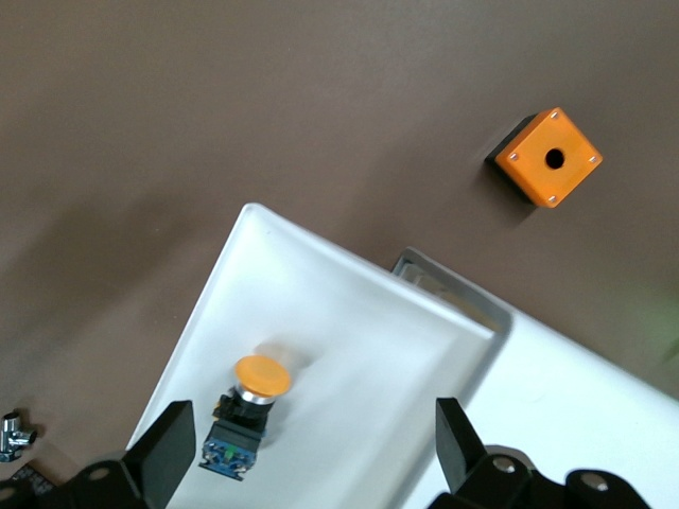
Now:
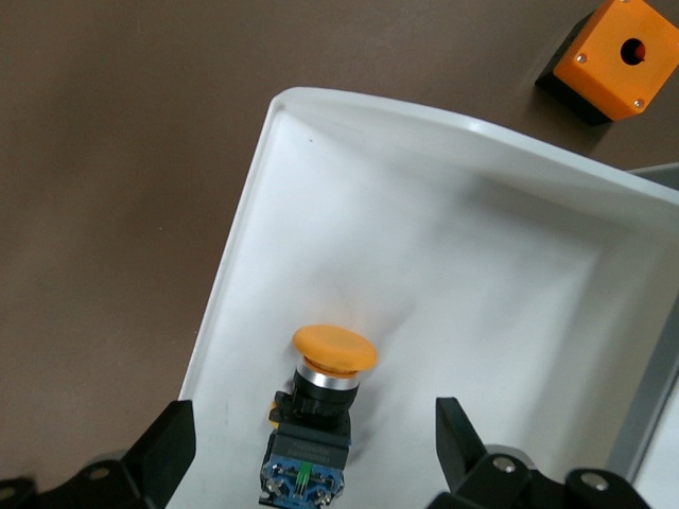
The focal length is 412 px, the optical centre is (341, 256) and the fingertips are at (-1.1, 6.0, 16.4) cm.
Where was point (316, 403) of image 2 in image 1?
[243, 410]
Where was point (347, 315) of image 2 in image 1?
[277, 351]
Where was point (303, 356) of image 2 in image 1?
[239, 380]
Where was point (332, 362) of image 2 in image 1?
[256, 387]
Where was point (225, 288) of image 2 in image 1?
[196, 323]
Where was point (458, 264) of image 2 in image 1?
[358, 329]
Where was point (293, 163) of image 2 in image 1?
[254, 246]
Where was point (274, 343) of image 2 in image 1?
[225, 361]
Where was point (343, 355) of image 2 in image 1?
[264, 384]
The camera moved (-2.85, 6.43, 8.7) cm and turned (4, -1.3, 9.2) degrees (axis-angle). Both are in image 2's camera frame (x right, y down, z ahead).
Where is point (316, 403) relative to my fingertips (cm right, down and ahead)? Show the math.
In image 1: (243, 410)
Lens distortion: small
Without the rotation = (243, 410) rotated by (-4, 1.3, -9.2) degrees = (279, 456)
Shift in y = 456 - 403 = 53 px
Pixels from centre = 456 - 256 = 200 px
Depth = (focal length * move down - pixels from centre * move ahead) / shift = (412 * 6.43 - 200 * 8.7) / 53 = (2649.16 - 1740) / 53 = 909.16 / 53 = 17.2 cm
Right of the camera = (x - centre x) * depth / focal length = (316 - 341) * 17.2 / 412 = -1.0 cm
Down from the camera = (y - centre y) * depth / focal length = (403 - 256) * 17.2 / 412 = 6.1 cm
Offset = (right, down, depth) - fingertips = (-1.0, 6.1, 17.2) - (-1.1, 6.0, 16.4) = (0.1, 0.1, 0.8) cm
Is that point where the fingertips would close? maybe
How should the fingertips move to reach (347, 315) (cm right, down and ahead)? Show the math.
In image 1: (277, 351)
Lens distortion: small
Without the rotation = (277, 351) rotated by (-4, 1.3, -9.2) degrees = (304, 390)
Shift in y = 390 - 315 = 75 px
Pixels from centre = 390 - 256 = 134 px
Depth = (focal length * move down - pixels from centre * move ahead) / shift = (412 * 6.43 - 134 * 8.7) / 75 = (2649.16 - 1165.8) / 75 = 1483.36 / 75 = 19.8 cm
Right of the camera = (x - centre x) * depth / focal length = (347 - 341) * 19.8 / 412 = 0.3 cm
Down from the camera = (y - centre y) * depth / focal length = (315 - 256) * 19.8 / 412 = 2.8 cm
Offset = (right, down, depth) - fingertips = (0.3, 2.8, 19.8) - (-1.1, 6.0, 16.4) = (1.4, -3.2, 3.4) cm
Is that point where the fingertips would close? no
